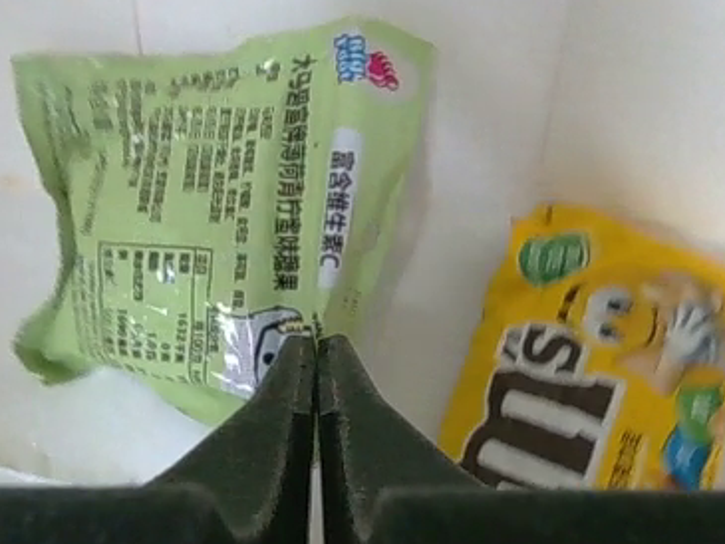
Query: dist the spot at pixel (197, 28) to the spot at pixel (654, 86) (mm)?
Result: Somewhere around 123 millimetres.
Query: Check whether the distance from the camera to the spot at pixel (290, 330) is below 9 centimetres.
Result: No
